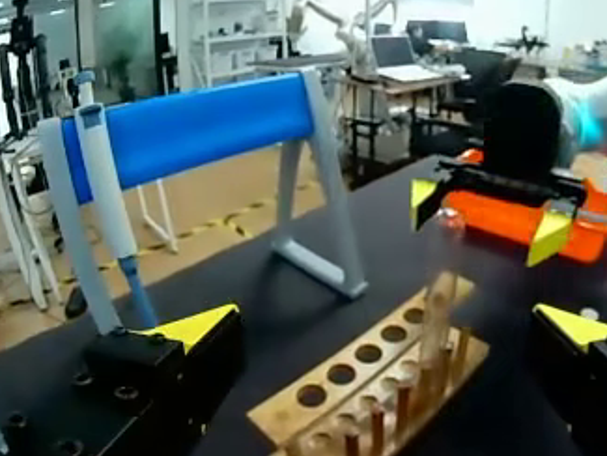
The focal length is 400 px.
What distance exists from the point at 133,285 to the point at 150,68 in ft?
19.367

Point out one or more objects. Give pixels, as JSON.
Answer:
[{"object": "tube", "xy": [445, 277]}]

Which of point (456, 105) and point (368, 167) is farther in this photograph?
point (456, 105)

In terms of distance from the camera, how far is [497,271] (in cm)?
50.0

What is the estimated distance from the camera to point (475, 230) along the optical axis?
60.2 centimetres

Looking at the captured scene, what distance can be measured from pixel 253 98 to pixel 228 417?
31.3 centimetres

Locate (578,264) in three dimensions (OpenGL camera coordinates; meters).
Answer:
(0.396, -0.068, -0.483)

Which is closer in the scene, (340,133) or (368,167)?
(368,167)

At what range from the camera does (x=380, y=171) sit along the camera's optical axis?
265.5cm

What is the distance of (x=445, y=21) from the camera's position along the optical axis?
482.6 centimetres

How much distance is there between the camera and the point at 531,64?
10.745 feet

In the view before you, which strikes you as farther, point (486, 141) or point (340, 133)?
point (340, 133)

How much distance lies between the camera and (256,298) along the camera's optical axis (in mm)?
508

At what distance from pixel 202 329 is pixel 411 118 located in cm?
278.2

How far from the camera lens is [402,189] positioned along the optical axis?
0.759 m

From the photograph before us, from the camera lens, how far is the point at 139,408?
0.069 metres

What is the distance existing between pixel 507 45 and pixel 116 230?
4.613m

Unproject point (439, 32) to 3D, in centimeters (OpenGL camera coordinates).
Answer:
(188.4, 277.8, -492.6)
